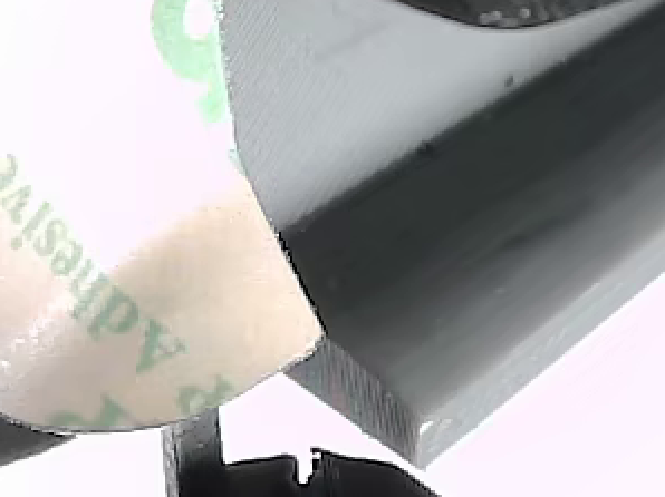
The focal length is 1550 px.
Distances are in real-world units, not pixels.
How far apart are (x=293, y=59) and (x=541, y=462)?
241mm

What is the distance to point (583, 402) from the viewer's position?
1.145 ft

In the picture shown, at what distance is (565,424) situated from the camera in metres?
0.346

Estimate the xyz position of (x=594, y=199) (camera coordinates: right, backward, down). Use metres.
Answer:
(0.023, -0.138, -0.004)

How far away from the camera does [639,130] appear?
0.146m

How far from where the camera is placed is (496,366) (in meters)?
0.123

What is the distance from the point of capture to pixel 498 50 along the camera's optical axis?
0.142 m

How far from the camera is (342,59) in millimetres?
124

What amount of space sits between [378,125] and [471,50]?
0.042 ft

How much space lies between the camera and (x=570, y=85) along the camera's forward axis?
0.150 metres

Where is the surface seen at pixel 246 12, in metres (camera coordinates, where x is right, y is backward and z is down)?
(-0.006, -0.112, -0.017)

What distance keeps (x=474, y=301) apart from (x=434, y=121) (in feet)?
0.068

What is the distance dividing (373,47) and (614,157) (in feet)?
0.094

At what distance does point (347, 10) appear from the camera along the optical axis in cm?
12.2
